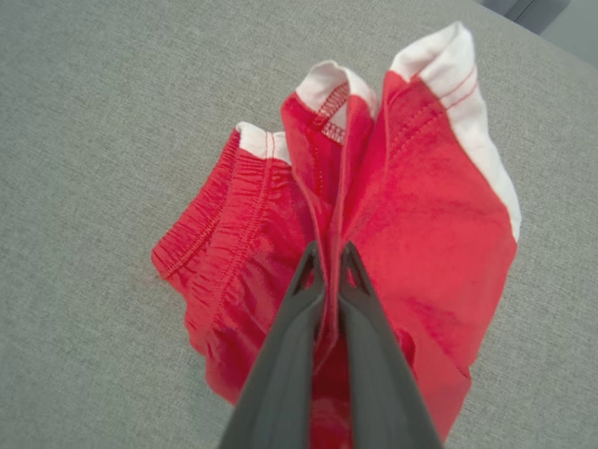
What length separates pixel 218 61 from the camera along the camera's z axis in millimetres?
210

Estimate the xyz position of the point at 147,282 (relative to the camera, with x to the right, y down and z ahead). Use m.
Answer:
(-0.090, 0.034, 0.189)

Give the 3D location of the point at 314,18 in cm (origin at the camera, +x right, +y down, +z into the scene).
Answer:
(1.1, -15.0, 22.1)

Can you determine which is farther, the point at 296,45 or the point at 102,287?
the point at 296,45

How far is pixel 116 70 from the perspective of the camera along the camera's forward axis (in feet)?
0.68

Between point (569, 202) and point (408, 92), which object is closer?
point (408, 92)

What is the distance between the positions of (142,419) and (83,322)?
67 mm

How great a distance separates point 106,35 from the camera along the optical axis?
211 millimetres

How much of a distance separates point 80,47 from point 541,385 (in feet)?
1.23

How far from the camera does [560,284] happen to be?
19.2 centimetres

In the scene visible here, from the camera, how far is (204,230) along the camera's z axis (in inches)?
6.59

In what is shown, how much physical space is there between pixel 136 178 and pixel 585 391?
31.9 centimetres

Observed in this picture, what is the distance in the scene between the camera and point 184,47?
0.692 feet

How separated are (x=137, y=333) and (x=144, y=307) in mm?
15

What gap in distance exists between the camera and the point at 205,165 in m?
0.20

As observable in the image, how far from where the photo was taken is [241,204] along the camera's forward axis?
14.3 cm

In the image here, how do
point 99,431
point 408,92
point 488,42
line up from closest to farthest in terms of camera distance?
point 408,92
point 99,431
point 488,42

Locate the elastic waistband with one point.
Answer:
[213, 217]
